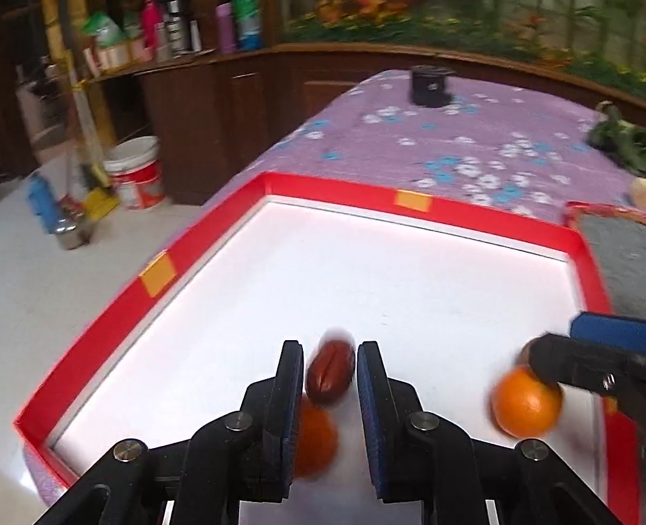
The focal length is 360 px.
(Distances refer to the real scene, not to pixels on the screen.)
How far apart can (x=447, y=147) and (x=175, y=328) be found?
34.9 cm

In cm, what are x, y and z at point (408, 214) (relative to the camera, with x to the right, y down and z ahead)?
(6.5, -3.6, 26.9)

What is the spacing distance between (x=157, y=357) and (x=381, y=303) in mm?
129

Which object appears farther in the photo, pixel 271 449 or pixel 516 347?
pixel 516 347

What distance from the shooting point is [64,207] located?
163.0 centimetres

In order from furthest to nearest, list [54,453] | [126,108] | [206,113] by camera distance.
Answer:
[126,108]
[206,113]
[54,453]

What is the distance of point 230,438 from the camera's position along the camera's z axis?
0.237 ft

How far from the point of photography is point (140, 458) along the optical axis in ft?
0.21

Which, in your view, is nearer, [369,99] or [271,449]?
[271,449]

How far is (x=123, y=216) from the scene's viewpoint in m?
1.80

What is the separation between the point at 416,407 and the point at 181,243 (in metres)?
0.18

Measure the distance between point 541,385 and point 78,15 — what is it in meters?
2.22

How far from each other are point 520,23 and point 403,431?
60.45 inches

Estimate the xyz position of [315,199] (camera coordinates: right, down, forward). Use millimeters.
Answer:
(-7, -51, 293)

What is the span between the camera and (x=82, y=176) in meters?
1.95

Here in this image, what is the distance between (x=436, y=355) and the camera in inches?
6.97

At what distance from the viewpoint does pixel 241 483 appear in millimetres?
66

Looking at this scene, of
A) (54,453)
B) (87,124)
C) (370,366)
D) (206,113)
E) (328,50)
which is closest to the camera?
(370,366)

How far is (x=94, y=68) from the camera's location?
4.600ft

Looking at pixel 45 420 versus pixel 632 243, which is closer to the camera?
pixel 45 420

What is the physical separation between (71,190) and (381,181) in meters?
2.40

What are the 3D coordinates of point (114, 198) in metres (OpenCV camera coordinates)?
(-1.213, -0.378, 1.854)

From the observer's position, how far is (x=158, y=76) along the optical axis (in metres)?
1.34
